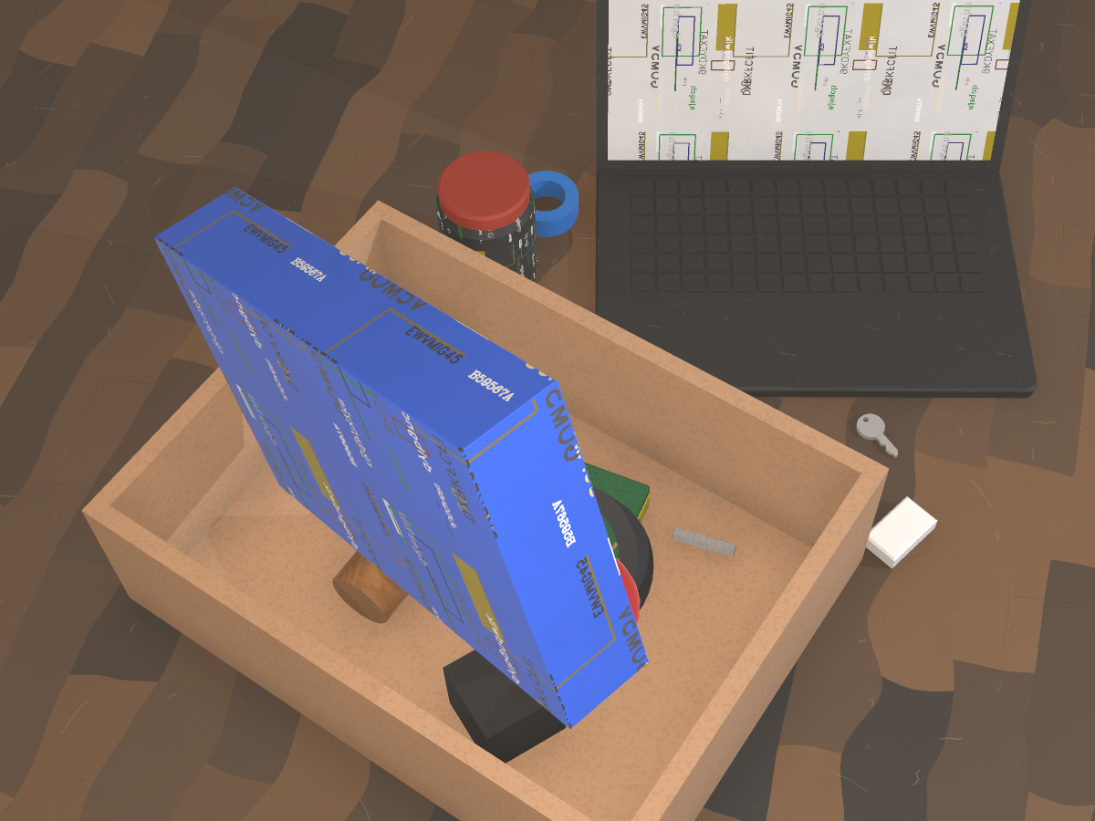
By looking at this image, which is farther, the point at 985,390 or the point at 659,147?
the point at 659,147

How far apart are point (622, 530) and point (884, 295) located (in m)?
0.335

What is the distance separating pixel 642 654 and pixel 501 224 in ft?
1.318

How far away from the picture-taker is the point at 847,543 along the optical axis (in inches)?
38.16

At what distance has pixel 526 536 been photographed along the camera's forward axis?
73.8 centimetres

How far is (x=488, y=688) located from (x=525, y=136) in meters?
0.516

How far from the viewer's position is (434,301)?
44.70 inches

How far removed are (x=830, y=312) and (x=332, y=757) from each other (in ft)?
1.598

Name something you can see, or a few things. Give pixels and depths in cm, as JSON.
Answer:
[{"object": "key", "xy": [875, 431], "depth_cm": 112.3}, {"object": "jar", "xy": [490, 209], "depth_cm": 112.0}]

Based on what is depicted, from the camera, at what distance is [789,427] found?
0.990m

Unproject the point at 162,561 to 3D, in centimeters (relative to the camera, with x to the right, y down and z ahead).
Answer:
(-23.2, 9.1, 94.9)

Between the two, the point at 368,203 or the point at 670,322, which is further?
the point at 368,203

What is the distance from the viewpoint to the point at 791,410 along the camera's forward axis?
1139 millimetres

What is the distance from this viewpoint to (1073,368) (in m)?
1.153

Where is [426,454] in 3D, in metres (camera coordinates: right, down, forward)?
(-0.056, 0.021, 0.732)

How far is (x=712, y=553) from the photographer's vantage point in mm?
1074

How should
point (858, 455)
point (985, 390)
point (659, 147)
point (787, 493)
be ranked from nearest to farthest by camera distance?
point (858, 455) → point (787, 493) → point (985, 390) → point (659, 147)

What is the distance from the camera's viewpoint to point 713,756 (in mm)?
913
